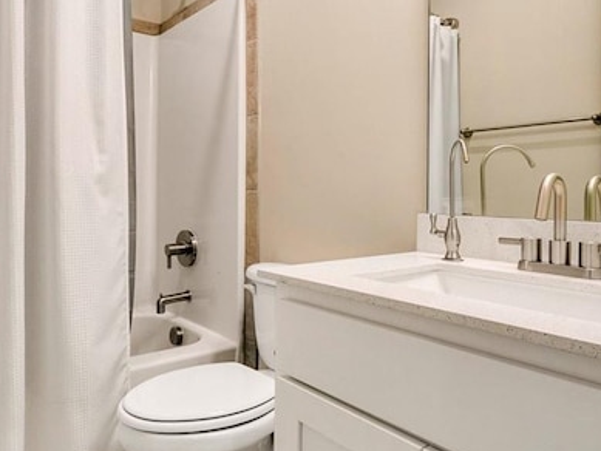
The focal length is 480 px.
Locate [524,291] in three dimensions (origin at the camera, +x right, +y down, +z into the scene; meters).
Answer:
(0.44, 0.13, 1.01)

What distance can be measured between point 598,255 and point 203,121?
1513 millimetres

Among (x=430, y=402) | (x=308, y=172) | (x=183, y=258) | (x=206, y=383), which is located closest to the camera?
(x=430, y=402)

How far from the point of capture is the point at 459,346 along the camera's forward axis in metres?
0.69

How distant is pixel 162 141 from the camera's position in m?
2.36

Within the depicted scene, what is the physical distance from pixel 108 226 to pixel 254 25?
94 cm

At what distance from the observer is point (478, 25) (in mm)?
1271

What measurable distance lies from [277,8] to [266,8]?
0.19ft

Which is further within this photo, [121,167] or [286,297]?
[121,167]

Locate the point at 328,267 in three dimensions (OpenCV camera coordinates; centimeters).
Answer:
(5, 9, 102)

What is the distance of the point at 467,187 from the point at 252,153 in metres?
0.81

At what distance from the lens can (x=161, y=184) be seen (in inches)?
93.6

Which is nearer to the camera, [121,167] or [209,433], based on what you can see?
[209,433]

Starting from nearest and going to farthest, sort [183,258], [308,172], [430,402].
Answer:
[430,402] < [308,172] < [183,258]

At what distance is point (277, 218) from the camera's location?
1.74 meters

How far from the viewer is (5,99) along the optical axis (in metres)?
1.20

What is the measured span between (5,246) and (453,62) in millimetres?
1301

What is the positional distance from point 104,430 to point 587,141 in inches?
57.5

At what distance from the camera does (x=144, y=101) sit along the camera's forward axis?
2.40 metres

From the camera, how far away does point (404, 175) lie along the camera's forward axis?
1420 mm

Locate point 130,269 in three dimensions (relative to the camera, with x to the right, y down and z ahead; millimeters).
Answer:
(-552, 143, 1497)

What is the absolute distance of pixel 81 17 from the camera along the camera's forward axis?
4.37 ft
